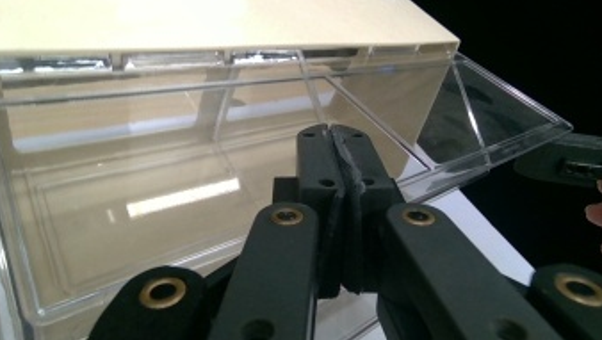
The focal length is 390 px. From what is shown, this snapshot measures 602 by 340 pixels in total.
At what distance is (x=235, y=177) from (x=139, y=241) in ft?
0.25

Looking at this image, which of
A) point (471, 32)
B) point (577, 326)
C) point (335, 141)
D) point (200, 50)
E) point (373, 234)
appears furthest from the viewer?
point (471, 32)

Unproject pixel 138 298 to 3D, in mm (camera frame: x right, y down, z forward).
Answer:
(-24, 19, 58)

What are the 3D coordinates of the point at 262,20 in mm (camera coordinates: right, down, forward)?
(-18, -70, 179)

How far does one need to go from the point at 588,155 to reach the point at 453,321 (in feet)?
0.65

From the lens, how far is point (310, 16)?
20.0 centimetres

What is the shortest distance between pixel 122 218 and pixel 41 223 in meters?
0.04

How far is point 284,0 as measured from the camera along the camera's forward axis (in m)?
0.20

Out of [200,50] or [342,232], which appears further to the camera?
[200,50]

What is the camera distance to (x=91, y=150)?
23.9 centimetres

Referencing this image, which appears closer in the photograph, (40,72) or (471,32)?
(40,72)

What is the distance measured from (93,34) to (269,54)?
0.232 feet

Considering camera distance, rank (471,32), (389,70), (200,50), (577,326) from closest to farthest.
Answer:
(577,326) → (200,50) → (389,70) → (471,32)

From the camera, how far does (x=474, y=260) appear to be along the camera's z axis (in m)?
0.06

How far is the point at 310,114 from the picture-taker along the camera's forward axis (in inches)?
13.33

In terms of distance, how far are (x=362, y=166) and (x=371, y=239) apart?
0.060 ft

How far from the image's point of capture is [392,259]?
7.2 centimetres

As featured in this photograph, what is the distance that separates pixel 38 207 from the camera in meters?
0.21

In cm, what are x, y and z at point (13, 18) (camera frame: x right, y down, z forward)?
(-9.1, -4.8, 12.0)

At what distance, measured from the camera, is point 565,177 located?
203mm

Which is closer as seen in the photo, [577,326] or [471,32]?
[577,326]

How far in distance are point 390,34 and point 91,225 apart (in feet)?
0.66

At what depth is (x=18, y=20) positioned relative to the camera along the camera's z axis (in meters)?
0.12
